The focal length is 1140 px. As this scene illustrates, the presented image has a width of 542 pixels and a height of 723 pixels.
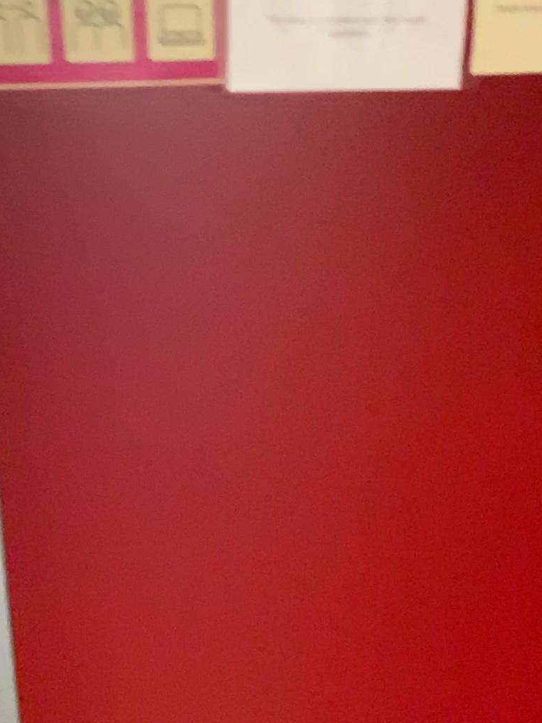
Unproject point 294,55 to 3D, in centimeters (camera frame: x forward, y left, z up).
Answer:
(138, -3, 37)

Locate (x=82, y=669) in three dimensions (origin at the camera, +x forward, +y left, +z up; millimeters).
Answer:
(1592, 263, -430)

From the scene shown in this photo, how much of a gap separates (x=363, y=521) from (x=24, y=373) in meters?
0.52

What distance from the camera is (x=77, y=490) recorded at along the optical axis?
1.50 meters

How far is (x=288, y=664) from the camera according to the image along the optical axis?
1.66 metres

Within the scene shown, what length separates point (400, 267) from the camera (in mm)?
1503

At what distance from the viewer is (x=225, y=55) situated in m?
1.36

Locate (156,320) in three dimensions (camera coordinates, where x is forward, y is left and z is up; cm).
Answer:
(145, 15, 5)

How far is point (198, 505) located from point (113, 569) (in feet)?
0.47

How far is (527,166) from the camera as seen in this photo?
1.50m

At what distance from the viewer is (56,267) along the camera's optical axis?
1.40 metres

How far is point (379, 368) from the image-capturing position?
60.7 inches

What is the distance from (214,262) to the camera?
1444 mm

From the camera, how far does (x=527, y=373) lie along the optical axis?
1600 mm
